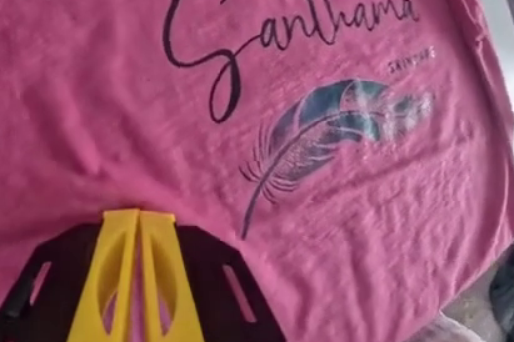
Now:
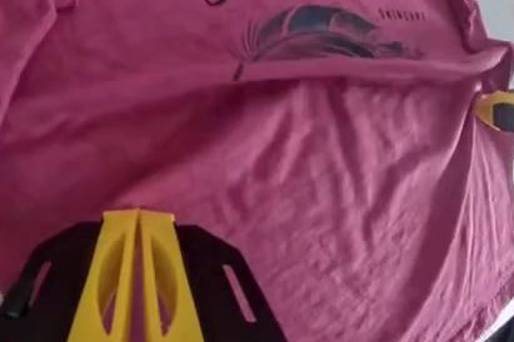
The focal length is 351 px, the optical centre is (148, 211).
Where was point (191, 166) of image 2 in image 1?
hidden
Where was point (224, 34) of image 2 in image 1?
[234, 153]
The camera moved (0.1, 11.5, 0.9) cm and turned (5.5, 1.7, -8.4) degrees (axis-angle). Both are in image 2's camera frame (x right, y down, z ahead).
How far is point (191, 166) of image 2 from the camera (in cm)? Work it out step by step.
Same point in image 1: hidden, so can't triangulate
Estimated depth ≈ 22.6 cm
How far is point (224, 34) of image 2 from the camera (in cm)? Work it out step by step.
Same point in image 1: (234, 153)
Lens distortion: too large to triangulate
Estimated depth ≈ 22.4 cm
